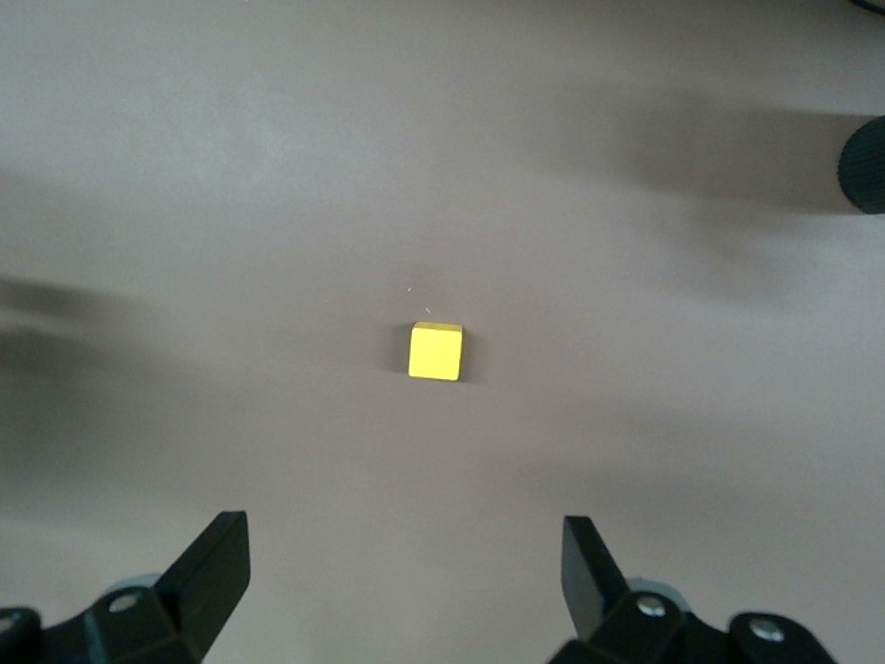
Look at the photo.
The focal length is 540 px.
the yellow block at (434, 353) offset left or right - right by 3 millimeters
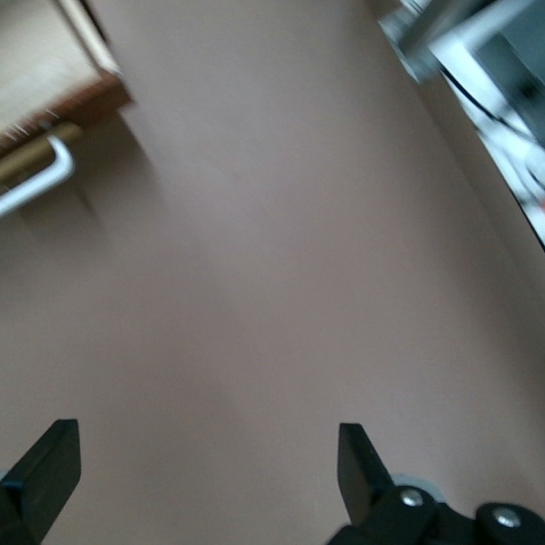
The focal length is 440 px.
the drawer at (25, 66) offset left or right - left by 203 millimeters
